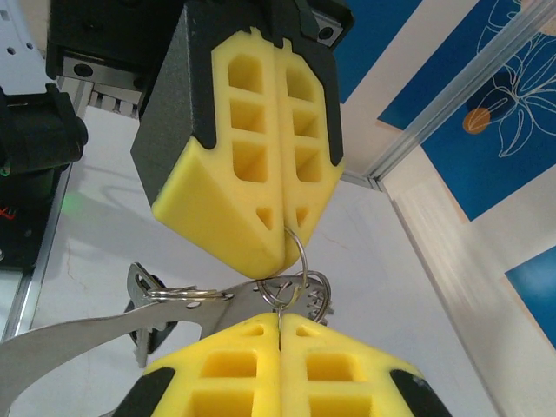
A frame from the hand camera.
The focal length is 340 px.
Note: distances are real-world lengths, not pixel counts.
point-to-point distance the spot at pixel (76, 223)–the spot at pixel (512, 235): 751 millimetres
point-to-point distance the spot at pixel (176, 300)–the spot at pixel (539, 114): 798 millimetres
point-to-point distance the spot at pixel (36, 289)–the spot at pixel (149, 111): 346 millimetres
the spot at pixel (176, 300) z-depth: 119 millimetres
